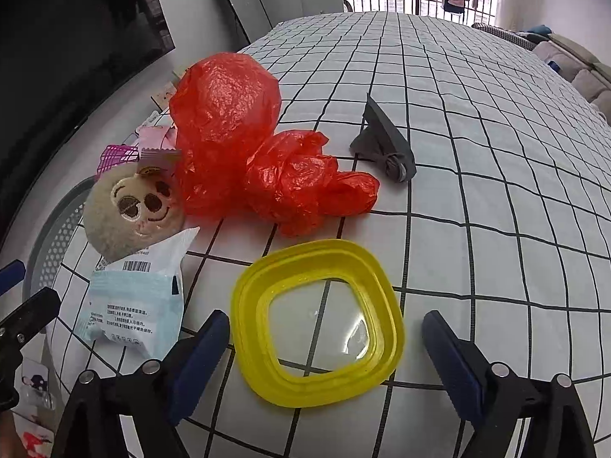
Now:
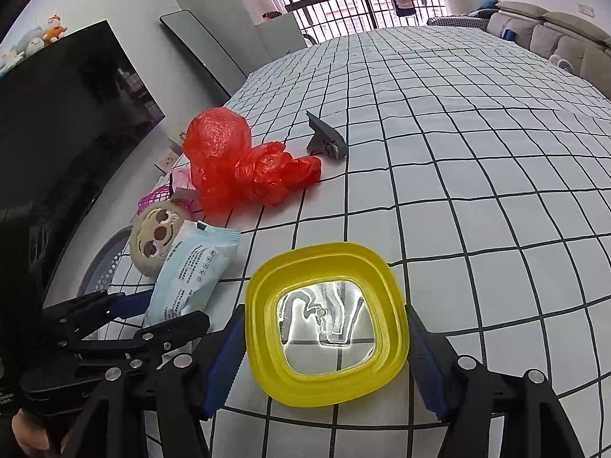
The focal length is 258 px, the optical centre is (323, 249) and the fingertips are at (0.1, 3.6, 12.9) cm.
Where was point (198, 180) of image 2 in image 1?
[183, 165]
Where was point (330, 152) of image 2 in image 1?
[391, 171]
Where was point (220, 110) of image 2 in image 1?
[240, 59]
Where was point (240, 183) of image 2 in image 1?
[251, 193]
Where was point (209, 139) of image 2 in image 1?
[212, 107]
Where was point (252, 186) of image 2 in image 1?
[271, 205]
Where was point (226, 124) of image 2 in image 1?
[247, 85]
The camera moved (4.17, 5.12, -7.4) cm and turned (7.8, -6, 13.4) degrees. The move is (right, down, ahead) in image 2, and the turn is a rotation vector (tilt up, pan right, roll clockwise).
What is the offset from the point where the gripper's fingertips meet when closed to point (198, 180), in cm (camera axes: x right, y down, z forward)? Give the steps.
In image 1: (183, 165)
Lens distortion: too large to triangulate
Depth by eye ≈ 20.5 cm
Right of the camera ≈ -11.2 cm
Down from the camera ≈ -6.1 cm
Offset = (right, down, depth) - fingertips = (-11.2, -6.1, 20.5) - (0.1, 3.6, 12.9) = (-11.3, -9.7, 7.6) cm
Is that point where the fingertips would close? no
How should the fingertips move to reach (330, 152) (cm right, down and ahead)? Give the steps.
In image 1: (391, 171)
Lens distortion: small
Without the rotation = (391, 171) rotated by (-7.8, 6, -13.4) degrees = (402, 190)
Disparity in x = 402 - 330 = 72 px
Pixels from centre = 402 - 323 = 79 px
Depth = (focal length * move right - pixels from centre * move ahead) / disparity = (258 * 4.17 - 79 * (-7.4)) / 72 = (1075.86 - (-584.6)) / 72 = 1660.46 / 72 = 23.1 cm
Right of the camera ≈ 0.6 cm
Down from the camera ≈ -9.1 cm
Offset = (right, down, depth) - fingertips = (0.6, -9.1, 23.1) - (0.1, 3.6, 12.9) = (0.5, -12.7, 10.2) cm
Is that point where the fingertips would close? no
